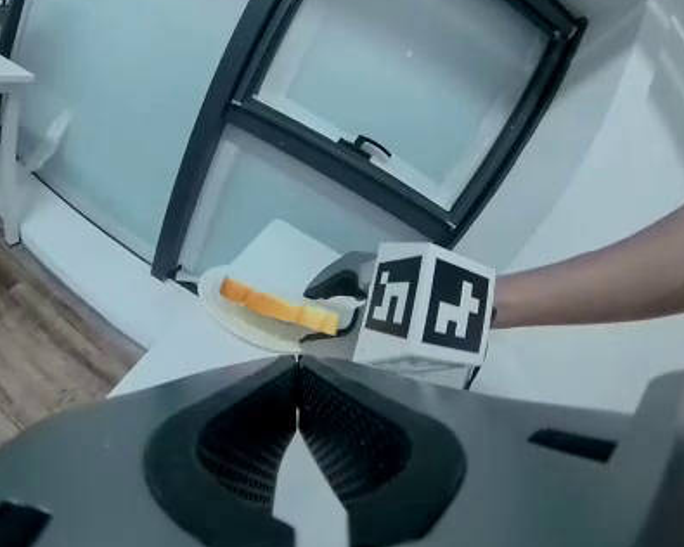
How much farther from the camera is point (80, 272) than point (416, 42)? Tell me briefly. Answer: Depth-wise, point (80, 272) exceeds point (416, 42) by 154 mm.
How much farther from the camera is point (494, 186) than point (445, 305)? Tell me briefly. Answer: Depth-wise, point (494, 186) exceeds point (445, 305) by 602 mm.
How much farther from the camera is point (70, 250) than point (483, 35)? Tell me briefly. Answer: Depth-wise, point (70, 250) exceeds point (483, 35) by 190 mm.
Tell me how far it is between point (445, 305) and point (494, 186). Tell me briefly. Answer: From point (445, 305) to point (494, 186) it is 787 mm.
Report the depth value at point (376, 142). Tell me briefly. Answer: Point (376, 142) appears at a camera distance of 771 mm.
